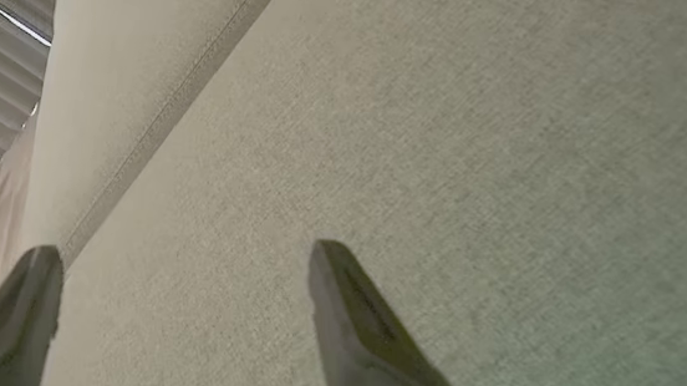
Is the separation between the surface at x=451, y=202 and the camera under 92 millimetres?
No
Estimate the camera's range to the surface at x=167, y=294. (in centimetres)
28.6 centimetres
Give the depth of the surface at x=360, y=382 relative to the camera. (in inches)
3.3 inches
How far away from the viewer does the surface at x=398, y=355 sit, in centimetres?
8.5 centimetres
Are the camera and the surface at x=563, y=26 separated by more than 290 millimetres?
No
